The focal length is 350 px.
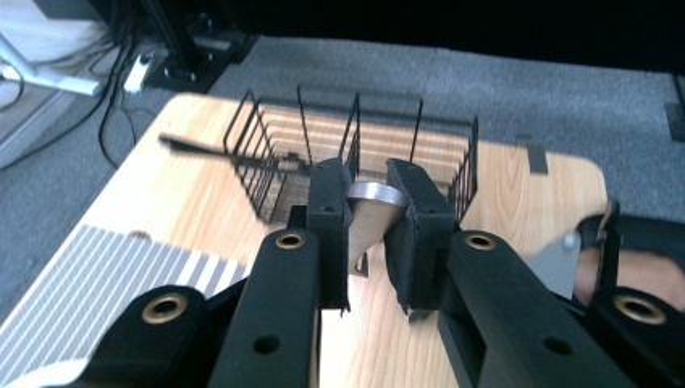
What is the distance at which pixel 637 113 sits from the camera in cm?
134.6

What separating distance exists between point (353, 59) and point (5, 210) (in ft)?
4.754

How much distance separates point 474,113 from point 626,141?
549 mm

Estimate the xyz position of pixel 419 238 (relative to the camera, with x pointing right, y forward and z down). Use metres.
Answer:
(0.019, 0.085, 0.011)

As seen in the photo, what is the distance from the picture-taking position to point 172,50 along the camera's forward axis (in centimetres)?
141.6

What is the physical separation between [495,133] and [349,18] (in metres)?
0.795

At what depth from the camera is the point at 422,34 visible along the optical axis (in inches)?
31.26

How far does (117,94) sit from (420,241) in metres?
1.763

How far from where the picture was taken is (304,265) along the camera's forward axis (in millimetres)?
68

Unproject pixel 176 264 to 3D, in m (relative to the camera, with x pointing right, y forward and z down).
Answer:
(-0.182, 0.384, 0.077)

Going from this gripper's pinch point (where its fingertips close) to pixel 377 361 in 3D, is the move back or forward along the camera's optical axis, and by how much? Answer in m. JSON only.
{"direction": "forward", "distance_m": 0.211}

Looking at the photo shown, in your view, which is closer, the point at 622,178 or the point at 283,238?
the point at 283,238

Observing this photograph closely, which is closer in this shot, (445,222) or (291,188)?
(445,222)

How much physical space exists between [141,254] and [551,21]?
2.761ft

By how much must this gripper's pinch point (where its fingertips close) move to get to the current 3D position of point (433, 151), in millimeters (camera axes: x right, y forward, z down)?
(106, 334, -57)

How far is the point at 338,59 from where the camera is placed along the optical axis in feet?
5.248

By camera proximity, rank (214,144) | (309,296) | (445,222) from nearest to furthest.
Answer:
(309,296), (445,222), (214,144)

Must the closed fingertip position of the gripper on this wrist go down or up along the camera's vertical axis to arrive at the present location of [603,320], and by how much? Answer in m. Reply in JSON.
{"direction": "down", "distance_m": 0.019}

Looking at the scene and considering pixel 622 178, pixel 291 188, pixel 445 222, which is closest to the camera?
pixel 445 222

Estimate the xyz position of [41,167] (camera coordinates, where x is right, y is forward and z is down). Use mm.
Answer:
(-1139, 1314, -102)

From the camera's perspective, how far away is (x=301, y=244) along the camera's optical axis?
0.074 meters

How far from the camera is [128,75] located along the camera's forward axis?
152.6 centimetres

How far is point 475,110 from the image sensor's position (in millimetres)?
1397

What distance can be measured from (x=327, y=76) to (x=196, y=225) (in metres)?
1.261

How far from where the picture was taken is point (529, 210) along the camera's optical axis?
399 millimetres

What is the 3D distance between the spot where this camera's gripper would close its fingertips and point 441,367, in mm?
271

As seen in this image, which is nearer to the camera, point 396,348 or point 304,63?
point 396,348
